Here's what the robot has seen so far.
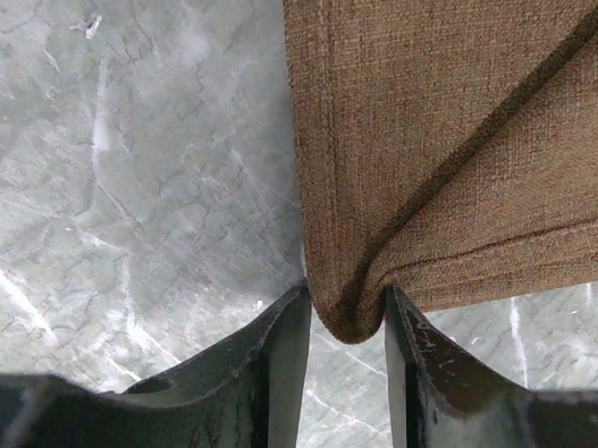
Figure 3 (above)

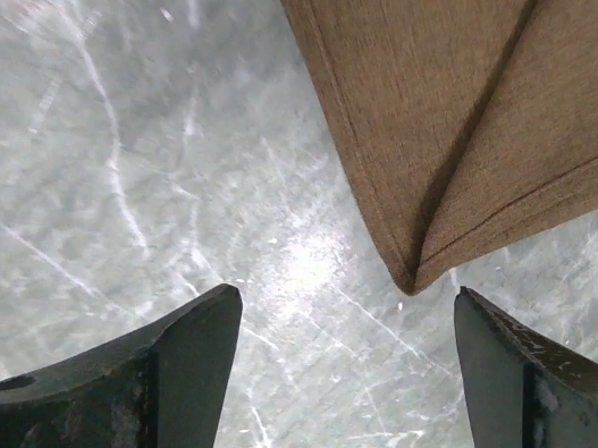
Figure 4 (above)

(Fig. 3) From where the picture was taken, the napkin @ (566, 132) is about 124 millimeters away.
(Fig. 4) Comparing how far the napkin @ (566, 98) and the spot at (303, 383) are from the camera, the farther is the spot at (303, 383).
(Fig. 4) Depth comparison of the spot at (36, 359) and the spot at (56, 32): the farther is the spot at (36, 359).
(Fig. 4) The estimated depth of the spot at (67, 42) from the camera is 205 millimeters.
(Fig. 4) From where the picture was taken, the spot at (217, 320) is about 130 millimeters away.
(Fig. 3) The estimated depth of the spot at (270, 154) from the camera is 129 millimeters.
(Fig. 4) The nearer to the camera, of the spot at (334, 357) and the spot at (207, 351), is the spot at (207, 351).
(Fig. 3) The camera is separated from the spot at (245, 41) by 115 millimeters.
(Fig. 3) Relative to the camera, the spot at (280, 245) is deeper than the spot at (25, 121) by 24 millimeters.
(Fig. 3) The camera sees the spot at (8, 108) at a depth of 117 millimeters.
